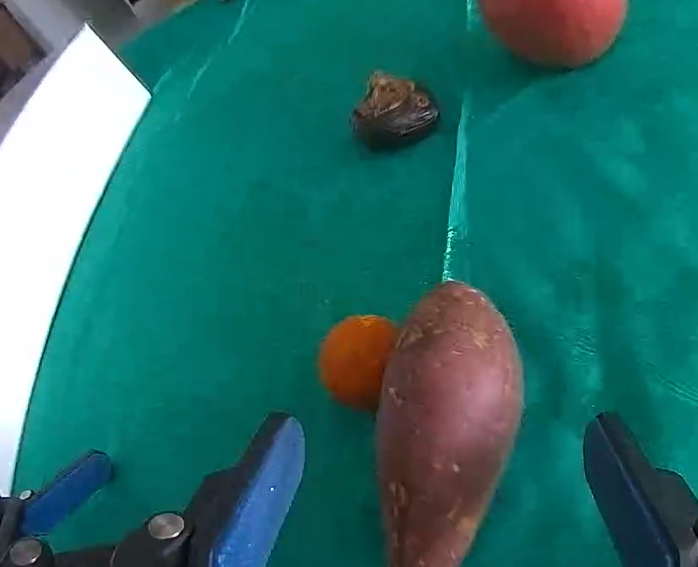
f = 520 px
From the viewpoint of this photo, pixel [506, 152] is 20.2 cm away.
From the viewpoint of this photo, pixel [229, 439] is 20.2 cm away.
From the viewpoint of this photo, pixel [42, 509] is 19.4 cm away.
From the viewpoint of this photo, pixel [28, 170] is 32.6 cm away.
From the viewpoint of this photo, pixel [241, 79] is 36.0 cm away.
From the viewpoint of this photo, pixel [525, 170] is 19.3 cm away.
